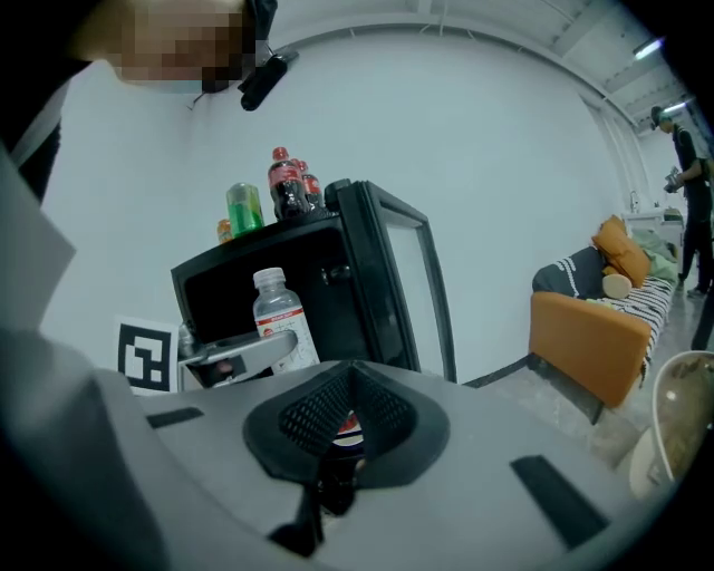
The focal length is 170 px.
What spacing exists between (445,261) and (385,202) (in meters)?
0.64

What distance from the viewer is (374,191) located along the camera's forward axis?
7.77 inches

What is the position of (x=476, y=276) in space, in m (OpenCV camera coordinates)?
(0.607, -0.016, 0.731)

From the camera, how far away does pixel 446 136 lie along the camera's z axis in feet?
2.10

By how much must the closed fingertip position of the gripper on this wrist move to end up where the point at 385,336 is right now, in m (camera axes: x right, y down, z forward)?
(0.044, 0.018, 0.093)

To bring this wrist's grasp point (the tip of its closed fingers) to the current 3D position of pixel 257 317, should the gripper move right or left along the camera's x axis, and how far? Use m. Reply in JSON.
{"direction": "left", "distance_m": 0.118}

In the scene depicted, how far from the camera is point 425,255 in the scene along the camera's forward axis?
476 mm

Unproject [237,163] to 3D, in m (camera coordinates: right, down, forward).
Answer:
(-0.698, -0.685, 0.750)

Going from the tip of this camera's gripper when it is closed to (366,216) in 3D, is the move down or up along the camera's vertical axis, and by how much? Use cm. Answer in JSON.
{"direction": "up", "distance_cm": 12.5}

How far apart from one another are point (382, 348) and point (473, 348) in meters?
0.91

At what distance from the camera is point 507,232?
68.0 cm

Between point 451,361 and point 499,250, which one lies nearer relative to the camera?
point 451,361

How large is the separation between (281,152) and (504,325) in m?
1.21

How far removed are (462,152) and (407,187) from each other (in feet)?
1.24

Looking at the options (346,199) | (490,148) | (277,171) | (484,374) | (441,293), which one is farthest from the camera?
(484,374)

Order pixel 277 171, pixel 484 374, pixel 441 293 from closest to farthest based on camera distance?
pixel 277 171 < pixel 441 293 < pixel 484 374

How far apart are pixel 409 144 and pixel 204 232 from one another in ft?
4.16

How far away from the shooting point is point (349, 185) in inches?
7.45

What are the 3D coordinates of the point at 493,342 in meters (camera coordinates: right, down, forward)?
(0.798, 0.368, 0.771)

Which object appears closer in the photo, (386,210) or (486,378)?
(386,210)

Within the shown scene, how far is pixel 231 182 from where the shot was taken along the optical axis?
768mm

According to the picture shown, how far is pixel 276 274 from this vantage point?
0.21m

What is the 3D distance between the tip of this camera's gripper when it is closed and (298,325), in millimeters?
108

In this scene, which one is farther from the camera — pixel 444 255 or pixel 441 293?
pixel 444 255

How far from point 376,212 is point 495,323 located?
997 mm

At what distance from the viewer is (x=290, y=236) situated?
0.767 ft

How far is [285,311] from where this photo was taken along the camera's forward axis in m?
0.19
